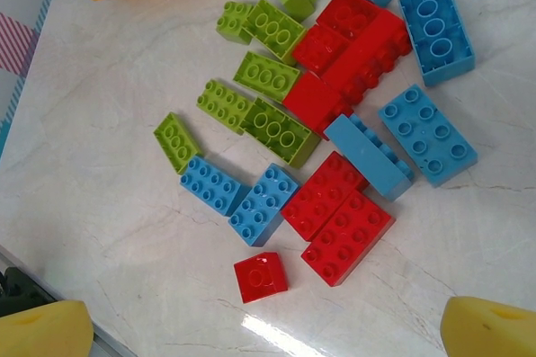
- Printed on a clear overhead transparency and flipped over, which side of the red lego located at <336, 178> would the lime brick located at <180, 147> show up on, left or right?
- Right.
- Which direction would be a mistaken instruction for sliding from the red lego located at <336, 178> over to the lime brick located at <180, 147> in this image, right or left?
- Right.
